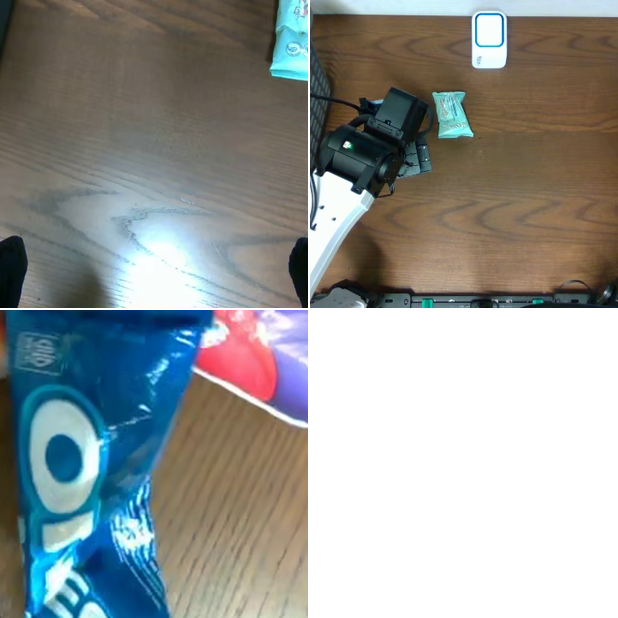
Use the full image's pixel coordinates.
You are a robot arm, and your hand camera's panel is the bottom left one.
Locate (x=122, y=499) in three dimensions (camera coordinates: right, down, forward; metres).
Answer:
(-0.009, 0.010, 0.145)

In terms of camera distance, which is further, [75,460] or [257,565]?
[257,565]

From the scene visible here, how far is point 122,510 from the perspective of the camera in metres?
0.155

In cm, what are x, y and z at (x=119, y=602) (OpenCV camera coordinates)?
(-1.0, 4.2, 15.1)

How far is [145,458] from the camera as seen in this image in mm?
141

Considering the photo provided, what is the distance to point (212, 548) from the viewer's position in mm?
189

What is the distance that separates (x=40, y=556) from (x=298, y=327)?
0.095 meters

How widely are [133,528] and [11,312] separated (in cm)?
7.5

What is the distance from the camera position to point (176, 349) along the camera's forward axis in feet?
0.426

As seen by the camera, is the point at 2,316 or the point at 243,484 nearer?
the point at 2,316

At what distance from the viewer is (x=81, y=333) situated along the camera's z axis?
131 millimetres

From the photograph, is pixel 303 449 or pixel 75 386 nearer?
pixel 75 386

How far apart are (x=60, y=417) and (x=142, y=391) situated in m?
0.024

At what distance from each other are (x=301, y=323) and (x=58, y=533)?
89 mm

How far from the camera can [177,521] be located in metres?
0.186

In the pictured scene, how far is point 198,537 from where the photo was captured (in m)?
0.188

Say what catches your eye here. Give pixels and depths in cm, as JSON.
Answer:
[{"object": "blue foil Oreo biscuit packet", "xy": [84, 513], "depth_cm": 13.9}]

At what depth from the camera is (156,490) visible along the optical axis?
0.185 m
